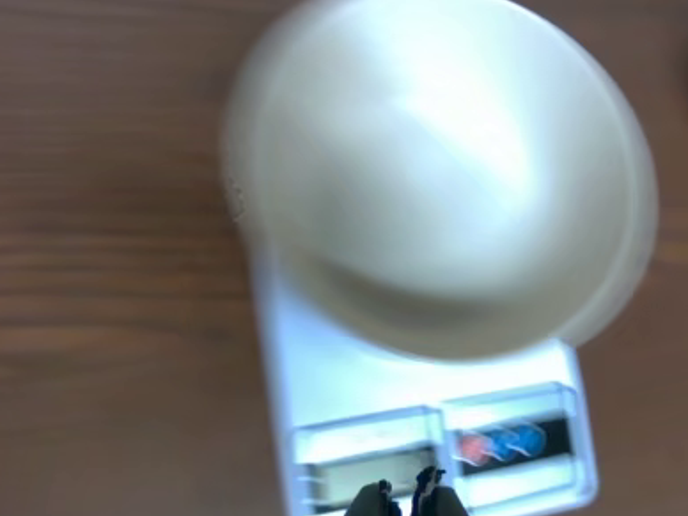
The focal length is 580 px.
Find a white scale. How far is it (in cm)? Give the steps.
Position in the image: (383, 414)
Edge pixels: (273, 408), (575, 361)
Apparent size = √((575 − 273)² + (408 − 361)²) = 306 px
Physical size ≈ 15.7 cm
Distance = focal length × physical size / apparent size = 580 × 15.7 / 306 = 29.8 cm
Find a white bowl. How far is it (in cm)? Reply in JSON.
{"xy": [438, 167], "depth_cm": 29.8}
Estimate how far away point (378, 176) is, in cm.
29.0
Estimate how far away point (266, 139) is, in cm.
23.7
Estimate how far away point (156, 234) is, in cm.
29.8
